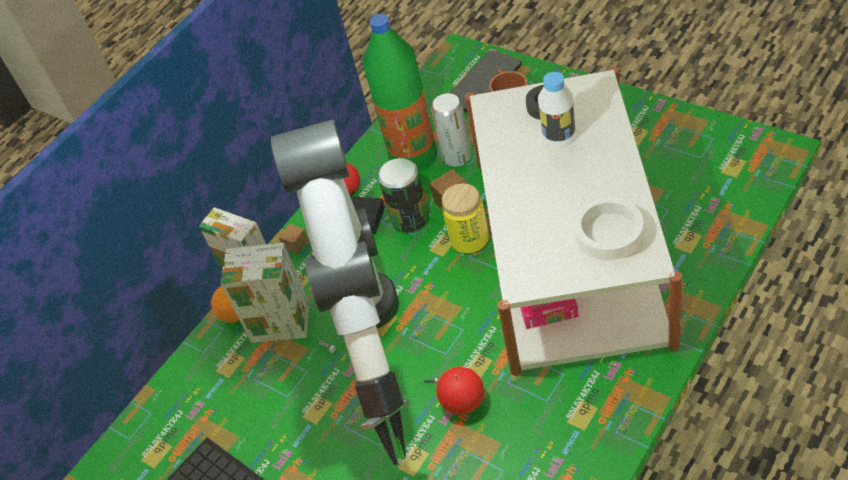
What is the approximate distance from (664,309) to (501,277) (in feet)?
0.924

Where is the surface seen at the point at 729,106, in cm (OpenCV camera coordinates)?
(85.2, -37.2, 294.1)

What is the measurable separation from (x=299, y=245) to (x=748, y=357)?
117.9 centimetres

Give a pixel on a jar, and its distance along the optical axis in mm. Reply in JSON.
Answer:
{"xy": [464, 218], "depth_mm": 1672}

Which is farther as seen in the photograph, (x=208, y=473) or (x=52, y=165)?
(x=52, y=165)

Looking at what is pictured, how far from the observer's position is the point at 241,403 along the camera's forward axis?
1.630m

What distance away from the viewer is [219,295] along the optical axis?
66.94 inches

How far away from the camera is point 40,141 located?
10.984ft

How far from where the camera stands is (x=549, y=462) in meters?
1.480

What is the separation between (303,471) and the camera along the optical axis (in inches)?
60.49

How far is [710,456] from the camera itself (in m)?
2.291

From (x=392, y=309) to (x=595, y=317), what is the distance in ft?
1.042

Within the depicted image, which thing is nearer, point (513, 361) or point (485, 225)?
point (513, 361)

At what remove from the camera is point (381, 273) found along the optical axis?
5.599 ft

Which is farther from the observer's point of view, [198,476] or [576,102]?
[576,102]

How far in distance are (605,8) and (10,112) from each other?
6.326 feet

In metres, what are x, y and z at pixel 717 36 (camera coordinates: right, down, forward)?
(0.871, -0.604, 3.130)

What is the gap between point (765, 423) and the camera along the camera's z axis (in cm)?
231.9
